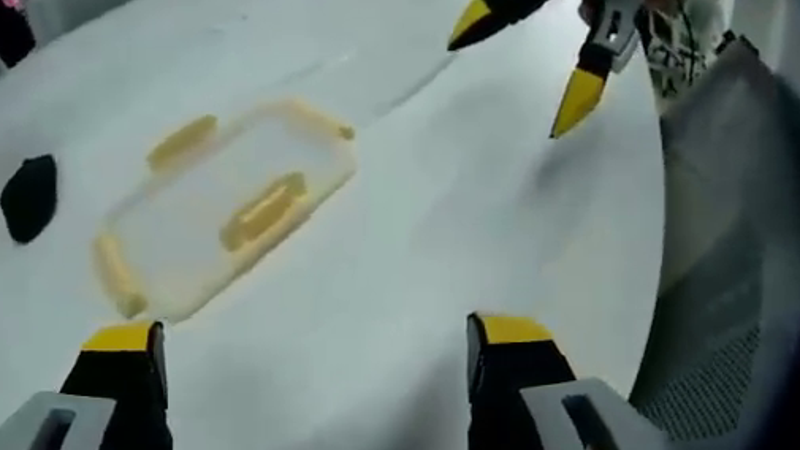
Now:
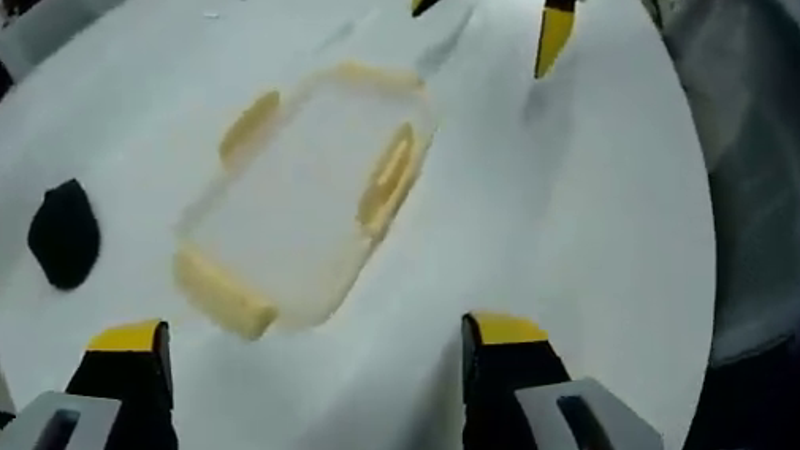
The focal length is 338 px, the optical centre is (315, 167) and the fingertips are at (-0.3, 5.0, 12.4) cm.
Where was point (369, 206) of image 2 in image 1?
[234, 237]
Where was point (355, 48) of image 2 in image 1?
[314, 86]
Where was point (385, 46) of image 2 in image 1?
[343, 89]
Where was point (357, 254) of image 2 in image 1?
[222, 275]
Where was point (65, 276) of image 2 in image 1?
[21, 233]
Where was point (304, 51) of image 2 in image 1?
[270, 80]
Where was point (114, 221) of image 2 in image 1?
[71, 196]
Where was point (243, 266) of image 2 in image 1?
[141, 261]
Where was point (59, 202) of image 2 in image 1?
[32, 171]
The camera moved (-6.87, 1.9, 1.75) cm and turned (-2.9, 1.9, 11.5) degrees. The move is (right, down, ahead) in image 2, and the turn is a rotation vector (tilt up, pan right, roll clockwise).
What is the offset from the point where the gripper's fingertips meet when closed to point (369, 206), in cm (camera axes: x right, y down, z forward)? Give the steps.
In image 1: (234, 237)
Lens distortion: small
Without the rotation = (234, 237) rotated by (2.9, -1.9, -11.5) degrees = (237, 236)
Shift in x = 237 - 369 = -132 px
Pixels from centre = 237 - 315 = -78 px
Depth = (focal length * move right - pixels from centre * move ahead) / shift = (338 * (-6.87) - (-78) * 1.75) / (-132) = (-2322.06 - (-136.5)) / (-132) = -2185.56 / (-132) = 16.6 cm
Right of the camera = (x - centre x) * depth / focal length = (369 - 315) * 16.6 / 338 = 2.7 cm
Down from the camera = (y - centre y) * depth / focal length = (206 - 167) * 16.6 / 338 = 1.9 cm
From the fingertips = (right, down, depth) - fingertips = (2.7, 1.9, 16.6) - (-0.3, 5.0, 12.4) = (3.0, -3.1, 4.2) cm
Between the fingers? no
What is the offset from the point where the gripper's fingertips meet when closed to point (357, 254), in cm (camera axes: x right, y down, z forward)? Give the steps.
In image 1: (222, 275)
Lens distortion: small
Without the rotation = (222, 275) rotated by (2.9, -1.9, -11.5) degrees = (233, 275)
Shift in x = 233 - 357 = -124 px
Pixels from centre = 233 - 315 = -82 px
Depth = (focal length * move right - pixels from centre * move ahead) / shift = (338 * (-6.87) - (-82) * 1.75) / (-124) = (-2322.06 - (-143.5)) / (-124) = -2178.56 / (-124) = 17.6 cm
Right of the camera = (x - centre x) * depth / focal length = (357 - 315) * 17.6 / 338 = 2.2 cm
Down from the camera = (y - centre y) * depth / focal length = (254 - 167) * 17.6 / 338 = 4.5 cm
From the fingertips = (right, down, depth) - fingertips = (2.2, 4.5, 17.6) - (-0.3, 5.0, 12.4) = (2.5, -0.5, 5.2) cm
Between the fingers? no
